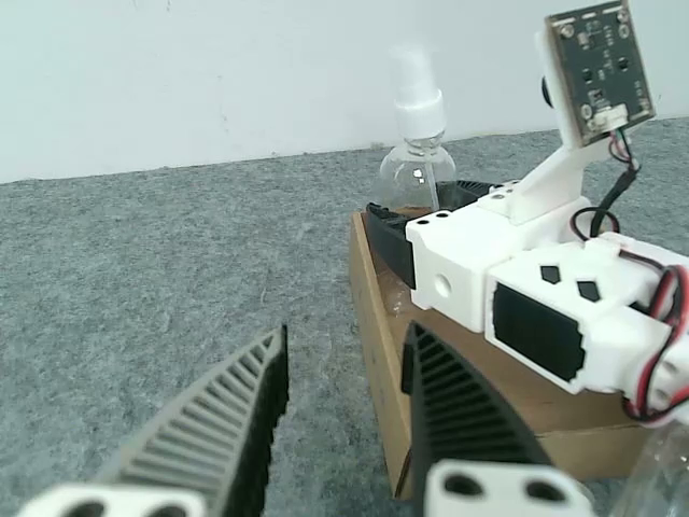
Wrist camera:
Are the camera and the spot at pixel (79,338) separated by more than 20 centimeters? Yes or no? Yes
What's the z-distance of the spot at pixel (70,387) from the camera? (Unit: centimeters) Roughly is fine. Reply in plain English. 30 centimeters.
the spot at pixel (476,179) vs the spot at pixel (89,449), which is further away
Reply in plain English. The farther one is the spot at pixel (476,179).
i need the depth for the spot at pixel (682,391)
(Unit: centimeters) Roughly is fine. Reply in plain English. It's 14 centimeters away.
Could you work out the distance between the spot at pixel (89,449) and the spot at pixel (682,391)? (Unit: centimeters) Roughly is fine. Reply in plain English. Just about 28 centimeters.
